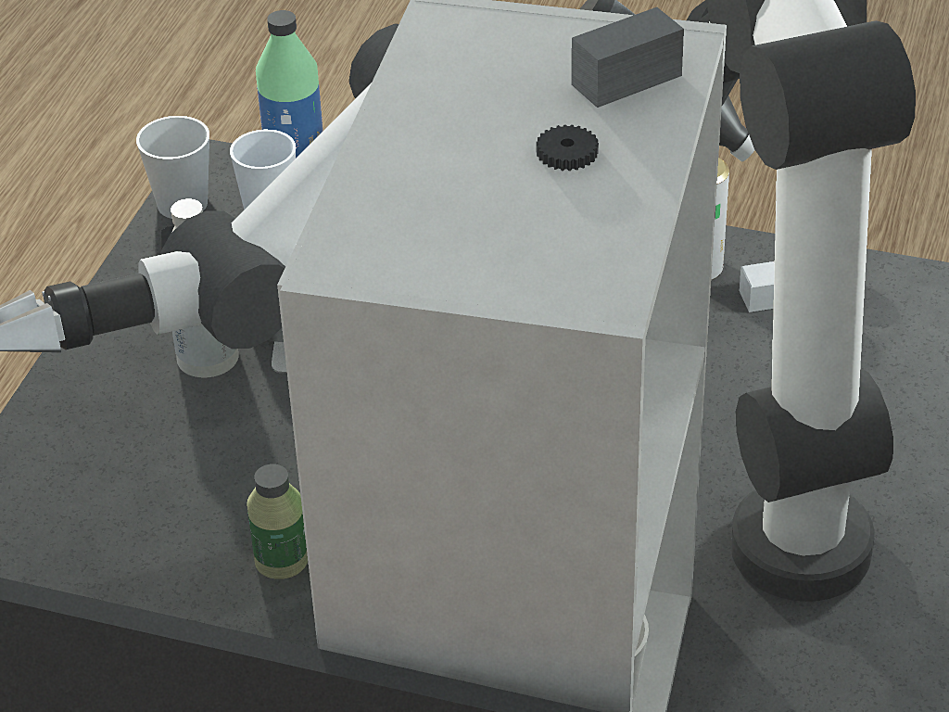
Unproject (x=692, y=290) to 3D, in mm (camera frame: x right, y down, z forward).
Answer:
(171, -51, 1707)

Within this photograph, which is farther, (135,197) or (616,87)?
(135,197)

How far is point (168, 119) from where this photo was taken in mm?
2371

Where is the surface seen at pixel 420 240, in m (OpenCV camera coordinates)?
(-0.034, -0.073, 1.380)

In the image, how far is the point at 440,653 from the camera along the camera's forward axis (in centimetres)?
154.1

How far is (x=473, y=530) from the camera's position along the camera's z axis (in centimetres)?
144.9

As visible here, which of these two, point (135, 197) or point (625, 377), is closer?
point (625, 377)

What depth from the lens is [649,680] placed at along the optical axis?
73.57 inches

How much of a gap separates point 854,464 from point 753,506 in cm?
15.2

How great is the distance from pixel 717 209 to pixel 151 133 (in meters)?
0.623

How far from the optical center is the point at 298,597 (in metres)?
1.965

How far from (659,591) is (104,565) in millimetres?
508

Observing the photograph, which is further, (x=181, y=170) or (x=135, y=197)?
(x=135, y=197)

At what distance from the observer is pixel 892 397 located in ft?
7.029

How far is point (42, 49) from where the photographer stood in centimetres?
382.6

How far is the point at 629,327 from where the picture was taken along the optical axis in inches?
51.62

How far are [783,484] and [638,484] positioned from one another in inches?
19.18

